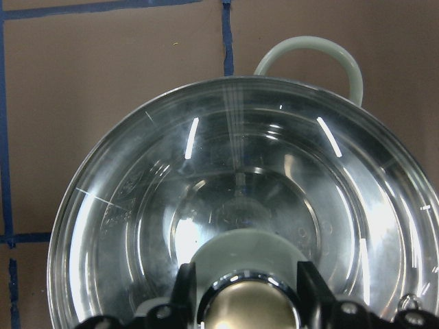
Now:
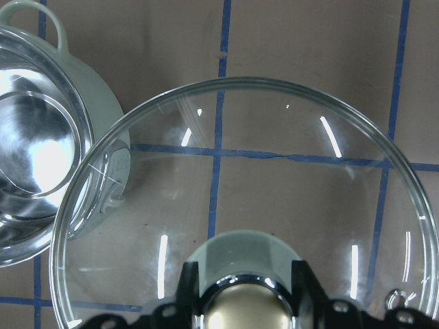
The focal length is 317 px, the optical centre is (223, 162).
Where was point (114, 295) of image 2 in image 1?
out of view
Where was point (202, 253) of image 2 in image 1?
moved
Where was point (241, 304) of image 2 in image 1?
moved
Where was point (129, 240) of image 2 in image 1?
out of view
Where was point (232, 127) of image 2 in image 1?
out of view
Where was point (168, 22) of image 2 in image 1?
[394, 52]
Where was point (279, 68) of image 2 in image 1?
out of view
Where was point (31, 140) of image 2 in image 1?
hidden
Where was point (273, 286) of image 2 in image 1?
moved
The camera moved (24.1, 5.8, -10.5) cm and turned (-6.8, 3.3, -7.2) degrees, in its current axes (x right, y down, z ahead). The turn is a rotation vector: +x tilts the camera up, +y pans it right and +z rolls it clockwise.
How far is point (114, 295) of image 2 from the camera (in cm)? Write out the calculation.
Match in image 1: out of view, so can't triangulate
Depth by eye: about 39.9 cm
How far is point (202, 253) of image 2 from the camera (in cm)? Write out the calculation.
Match in image 1: it moved, so can't triangulate
Depth by eye: about 15.2 cm
